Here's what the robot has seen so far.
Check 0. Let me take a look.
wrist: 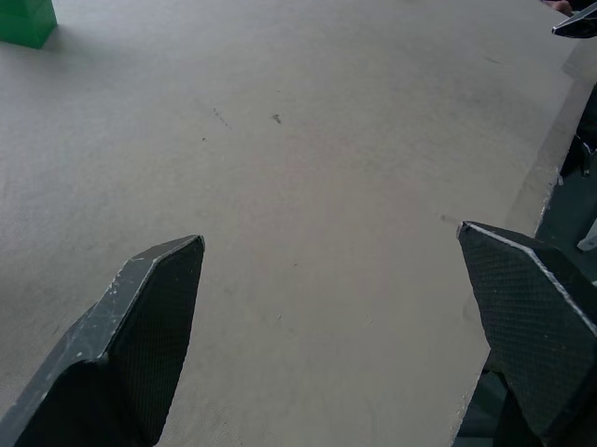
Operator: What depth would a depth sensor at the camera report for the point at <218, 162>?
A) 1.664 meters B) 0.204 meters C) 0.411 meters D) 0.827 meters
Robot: B) 0.204 meters
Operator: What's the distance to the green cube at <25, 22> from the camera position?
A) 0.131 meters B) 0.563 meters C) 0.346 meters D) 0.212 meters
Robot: D) 0.212 meters
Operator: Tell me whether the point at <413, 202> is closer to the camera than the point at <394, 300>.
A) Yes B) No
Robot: B) No
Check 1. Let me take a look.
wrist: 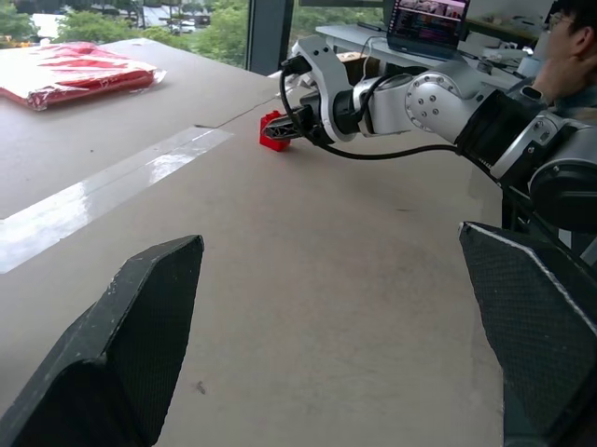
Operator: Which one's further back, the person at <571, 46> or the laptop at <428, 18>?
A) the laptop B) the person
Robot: A) the laptop
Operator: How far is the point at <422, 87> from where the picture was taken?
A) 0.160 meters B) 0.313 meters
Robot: B) 0.313 meters
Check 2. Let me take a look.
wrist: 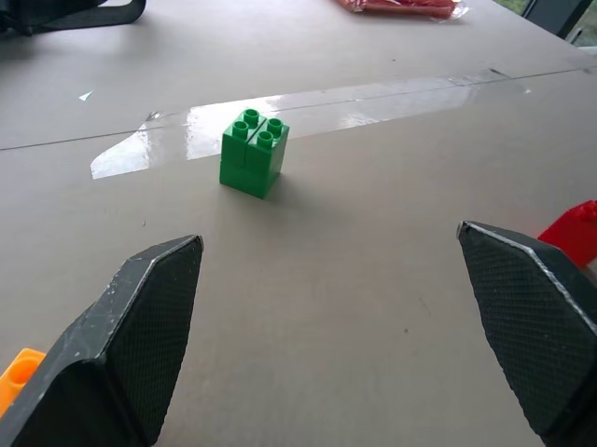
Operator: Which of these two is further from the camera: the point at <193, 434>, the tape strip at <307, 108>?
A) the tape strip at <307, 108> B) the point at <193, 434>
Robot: A) the tape strip at <307, 108>
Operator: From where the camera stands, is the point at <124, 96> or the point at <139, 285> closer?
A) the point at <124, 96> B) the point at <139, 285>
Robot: B) the point at <139, 285>
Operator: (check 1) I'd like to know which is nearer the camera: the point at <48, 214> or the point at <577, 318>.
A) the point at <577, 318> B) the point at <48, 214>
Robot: A) the point at <577, 318>
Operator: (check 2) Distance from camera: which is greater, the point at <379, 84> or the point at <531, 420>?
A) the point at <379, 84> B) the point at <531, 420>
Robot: A) the point at <379, 84>
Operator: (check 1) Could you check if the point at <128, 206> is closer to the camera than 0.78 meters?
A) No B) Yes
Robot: B) Yes
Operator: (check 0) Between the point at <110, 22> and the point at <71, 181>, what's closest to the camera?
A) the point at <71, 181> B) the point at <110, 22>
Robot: A) the point at <71, 181>
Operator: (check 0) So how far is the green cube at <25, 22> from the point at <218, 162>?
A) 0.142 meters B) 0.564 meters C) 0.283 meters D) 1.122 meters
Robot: A) 0.142 meters
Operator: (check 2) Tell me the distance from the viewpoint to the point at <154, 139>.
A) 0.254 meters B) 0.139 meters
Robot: A) 0.254 meters
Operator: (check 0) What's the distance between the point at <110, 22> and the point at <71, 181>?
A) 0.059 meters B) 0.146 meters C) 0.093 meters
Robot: B) 0.146 meters
